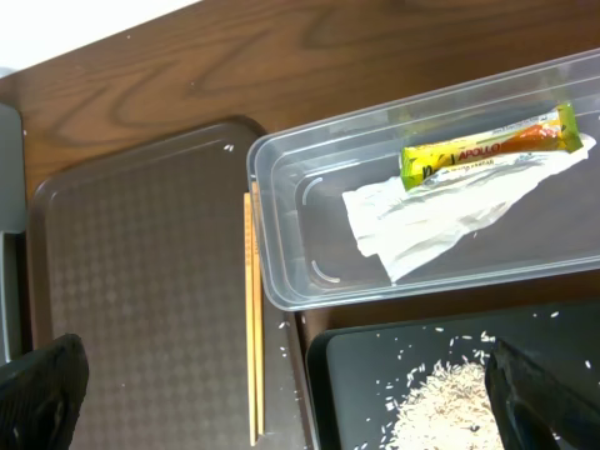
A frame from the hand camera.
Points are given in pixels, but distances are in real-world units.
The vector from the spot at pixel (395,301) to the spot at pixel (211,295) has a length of 7.0 in.
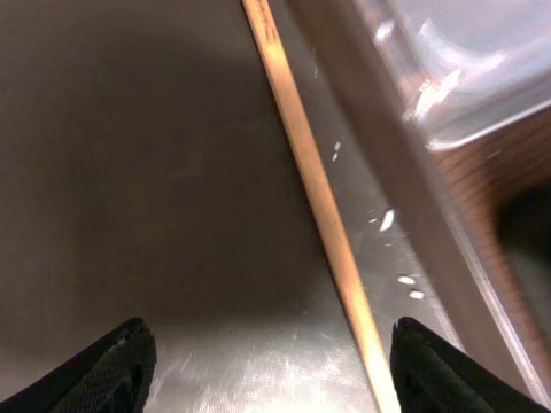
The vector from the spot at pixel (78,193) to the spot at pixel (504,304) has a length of 6.0 in.
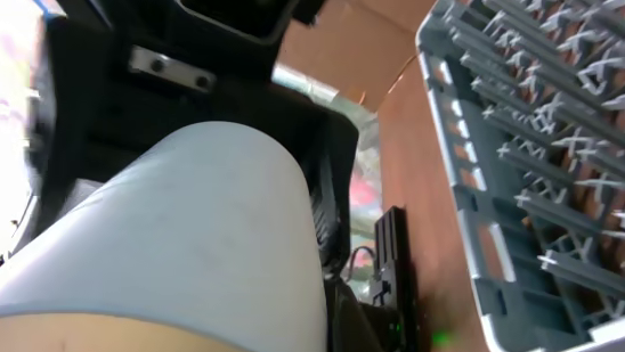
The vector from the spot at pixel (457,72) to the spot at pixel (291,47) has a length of 15.6 in.
